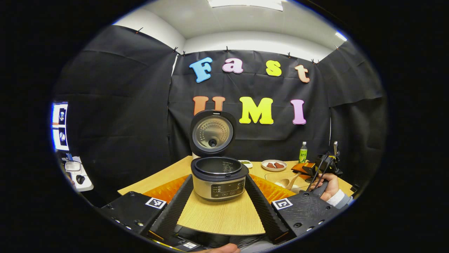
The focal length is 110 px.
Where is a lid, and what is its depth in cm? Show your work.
Pixel: (213, 133)
Edges: (190, 133), (234, 133)
Apparent size = 234 - 190 = 44 px
Actual size ≈ 20.3 cm
Depth = focal length × actual size / apparent size = 110 × 20.3 / 44 = 50.8 cm
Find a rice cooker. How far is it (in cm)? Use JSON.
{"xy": [219, 177], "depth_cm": 32.1}
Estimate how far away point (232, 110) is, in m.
0.974
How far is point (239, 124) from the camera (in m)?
0.969
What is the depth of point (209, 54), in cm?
98.4
